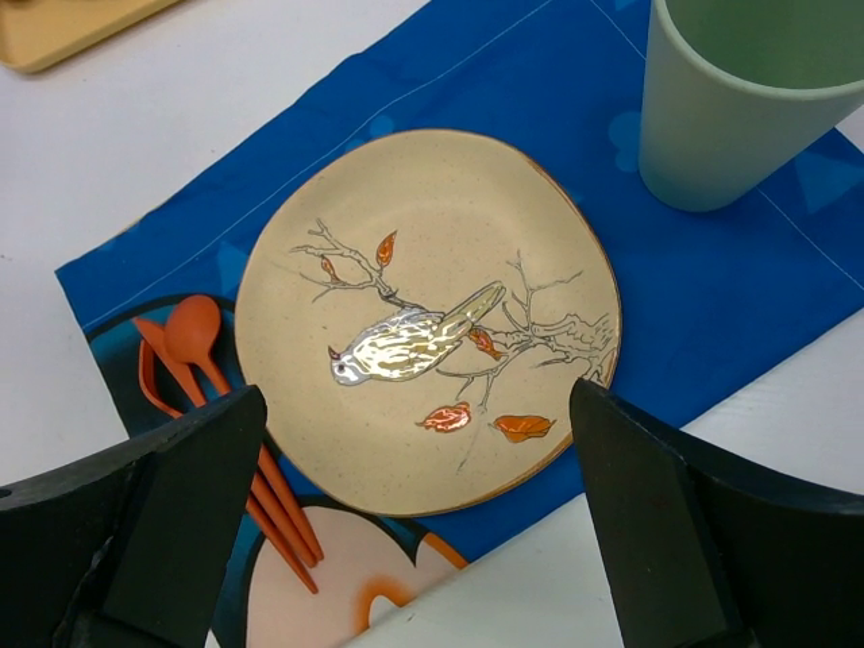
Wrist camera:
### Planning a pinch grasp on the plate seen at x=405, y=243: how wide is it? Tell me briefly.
The plate seen at x=405, y=243: about 7.6 inches.

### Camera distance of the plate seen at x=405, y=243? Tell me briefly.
Estimated at 11.7 inches.

